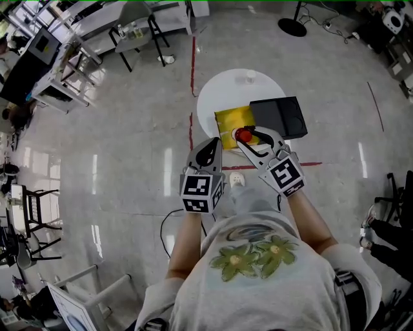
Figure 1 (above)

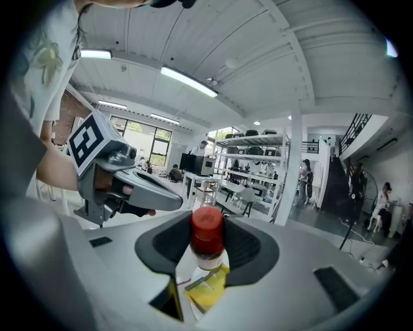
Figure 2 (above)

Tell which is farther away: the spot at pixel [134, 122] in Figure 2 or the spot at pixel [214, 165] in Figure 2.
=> the spot at pixel [134, 122] in Figure 2
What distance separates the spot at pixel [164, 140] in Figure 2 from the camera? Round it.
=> approximately 531 cm
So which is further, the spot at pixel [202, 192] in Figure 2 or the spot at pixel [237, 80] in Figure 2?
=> the spot at pixel [202, 192] in Figure 2
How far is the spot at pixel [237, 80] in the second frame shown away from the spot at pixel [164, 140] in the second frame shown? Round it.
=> approximately 483 cm
